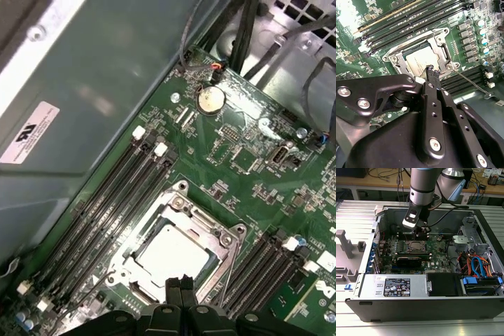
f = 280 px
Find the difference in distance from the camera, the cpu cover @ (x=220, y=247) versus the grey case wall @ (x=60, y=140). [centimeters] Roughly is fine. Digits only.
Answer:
7
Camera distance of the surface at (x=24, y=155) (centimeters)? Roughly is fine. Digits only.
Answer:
12
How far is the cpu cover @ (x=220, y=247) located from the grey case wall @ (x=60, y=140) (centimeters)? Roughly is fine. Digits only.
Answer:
14
